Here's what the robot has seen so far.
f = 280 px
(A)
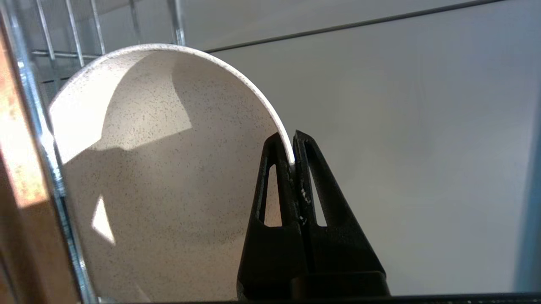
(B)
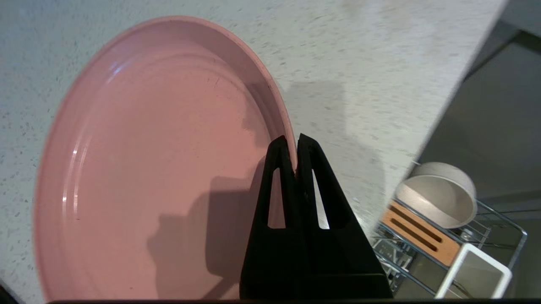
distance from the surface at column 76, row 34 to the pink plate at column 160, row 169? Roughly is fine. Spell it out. one hundred ninety-six millimetres
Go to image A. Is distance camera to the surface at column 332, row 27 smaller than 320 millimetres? yes
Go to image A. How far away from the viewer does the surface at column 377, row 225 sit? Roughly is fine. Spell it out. two hundred seventeen millimetres
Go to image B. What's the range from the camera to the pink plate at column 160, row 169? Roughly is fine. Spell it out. one hundred eighty-six millimetres
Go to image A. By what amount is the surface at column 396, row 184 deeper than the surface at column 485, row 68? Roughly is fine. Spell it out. forty millimetres
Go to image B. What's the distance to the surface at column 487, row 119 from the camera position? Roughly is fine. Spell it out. four hundred thirty-two millimetres
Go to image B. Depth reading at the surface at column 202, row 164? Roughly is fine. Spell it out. one hundred seventy-six millimetres
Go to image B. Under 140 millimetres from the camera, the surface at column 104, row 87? no
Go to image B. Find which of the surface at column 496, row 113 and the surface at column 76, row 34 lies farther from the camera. the surface at column 496, row 113
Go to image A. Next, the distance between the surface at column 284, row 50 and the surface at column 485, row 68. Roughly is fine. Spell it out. one hundred thirty-three millimetres
